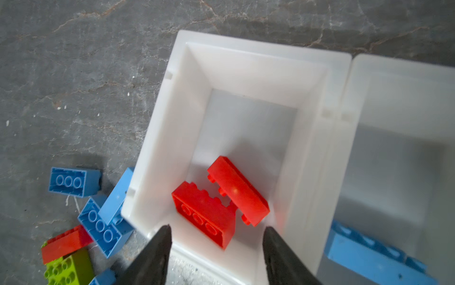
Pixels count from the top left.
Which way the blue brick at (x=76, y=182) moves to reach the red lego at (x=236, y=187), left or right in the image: right.
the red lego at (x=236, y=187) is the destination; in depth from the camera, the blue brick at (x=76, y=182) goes closer
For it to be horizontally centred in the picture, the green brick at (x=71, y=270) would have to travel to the right.
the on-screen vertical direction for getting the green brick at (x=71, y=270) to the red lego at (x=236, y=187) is up
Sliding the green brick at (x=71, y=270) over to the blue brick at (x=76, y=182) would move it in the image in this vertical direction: up.
